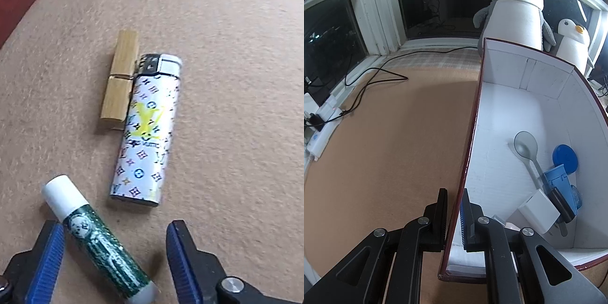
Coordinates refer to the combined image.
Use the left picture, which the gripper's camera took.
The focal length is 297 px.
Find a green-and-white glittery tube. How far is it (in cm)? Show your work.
Location: (100, 243)
Edge pixels: (86, 254), (111, 233)
Size in pixels = sqrt((111 - 86)^2 + (254 - 233)^2) = 33 px
Physical size: about 1.4 cm
Depth = focal length * physical size / size in pixels = 297 * 1.4 / 33 = 12.6 cm
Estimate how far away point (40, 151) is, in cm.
15.4
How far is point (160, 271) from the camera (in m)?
0.127
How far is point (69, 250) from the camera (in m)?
0.135
